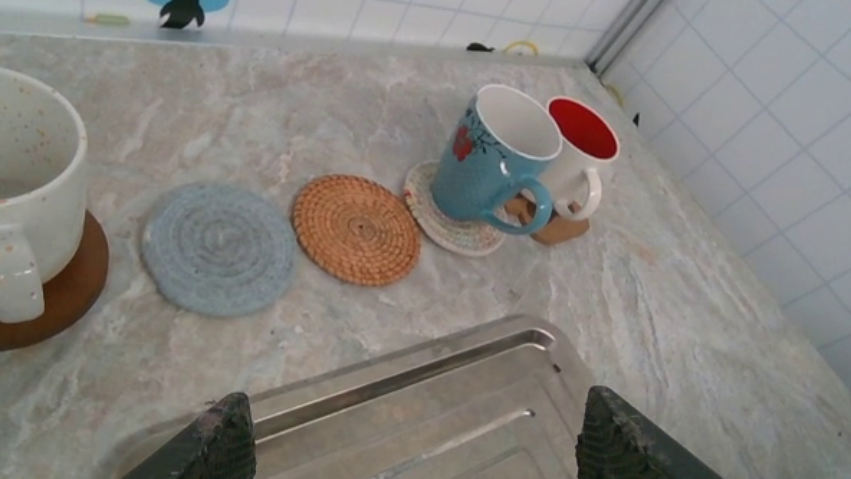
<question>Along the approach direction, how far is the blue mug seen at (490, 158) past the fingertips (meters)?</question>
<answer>About 0.340 m, forward only.</answer>
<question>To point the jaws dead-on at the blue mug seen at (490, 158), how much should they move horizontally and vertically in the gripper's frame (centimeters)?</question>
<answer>Aligning the claw with the blue mug seen at (490, 158) in gripper coordinates takes 6.0 cm right and 8.1 cm down.</answer>
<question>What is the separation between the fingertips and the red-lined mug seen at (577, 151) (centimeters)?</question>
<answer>Around 44.8 cm to the red-lined mug seen at (577, 151).</answer>
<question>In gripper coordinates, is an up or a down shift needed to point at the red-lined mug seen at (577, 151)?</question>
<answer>To aim directly at the red-lined mug seen at (577, 151), the end effector must shift, in its own frame, down.</answer>
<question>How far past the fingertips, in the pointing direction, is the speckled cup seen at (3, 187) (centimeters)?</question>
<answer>Something like 23.7 cm.</answer>
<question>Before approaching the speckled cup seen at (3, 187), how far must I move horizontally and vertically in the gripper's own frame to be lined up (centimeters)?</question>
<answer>Aligning the claw with the speckled cup seen at (3, 187) in gripper coordinates takes 24.6 cm left and 6.1 cm down.</answer>
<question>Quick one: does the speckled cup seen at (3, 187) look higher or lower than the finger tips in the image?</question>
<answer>In the image, the speckled cup seen at (3, 187) appears higher than the finger tips.</answer>
